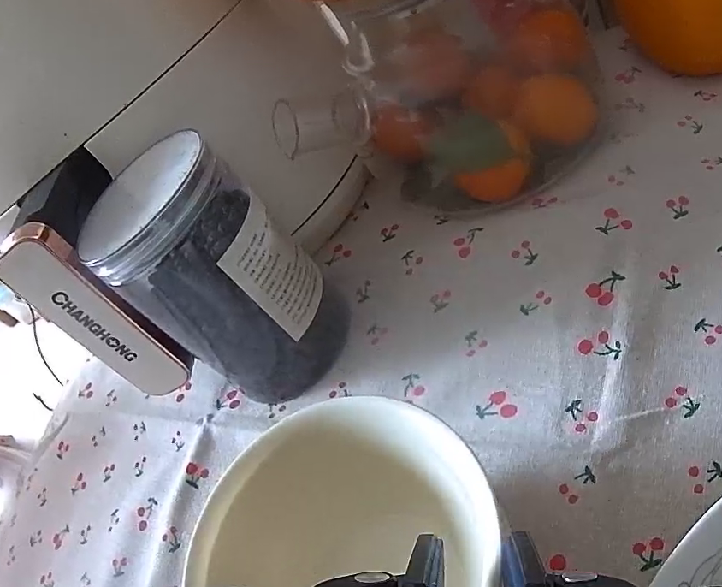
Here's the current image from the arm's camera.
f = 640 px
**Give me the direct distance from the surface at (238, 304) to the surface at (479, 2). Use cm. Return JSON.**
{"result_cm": 17.1}

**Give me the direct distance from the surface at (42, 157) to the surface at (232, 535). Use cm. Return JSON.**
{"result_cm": 20.6}

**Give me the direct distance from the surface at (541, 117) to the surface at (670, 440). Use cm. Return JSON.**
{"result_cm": 16.8}

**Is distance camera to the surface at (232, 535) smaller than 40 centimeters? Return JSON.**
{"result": true}

